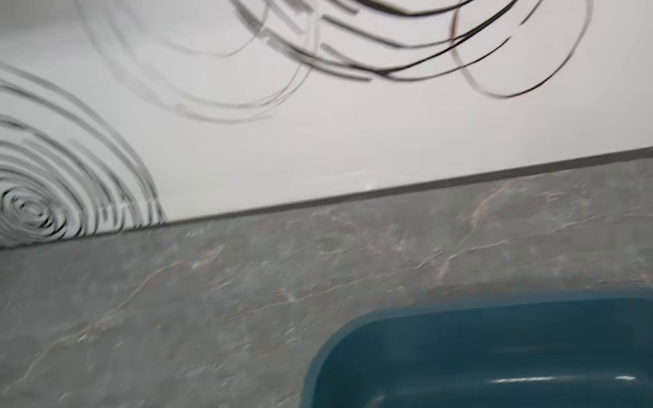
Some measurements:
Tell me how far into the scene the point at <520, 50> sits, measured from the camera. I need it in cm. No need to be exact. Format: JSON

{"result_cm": 41}

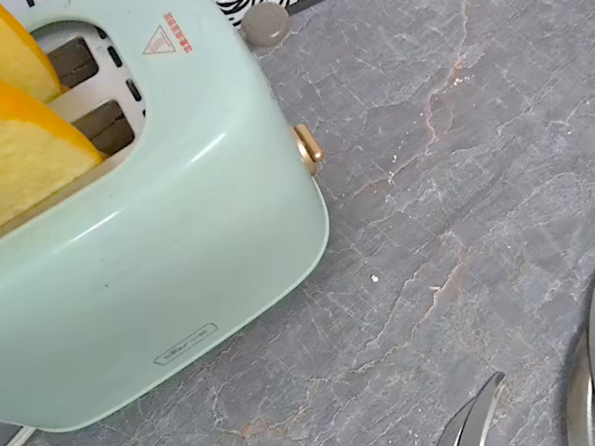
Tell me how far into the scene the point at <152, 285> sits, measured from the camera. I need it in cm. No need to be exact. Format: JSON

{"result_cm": 27}

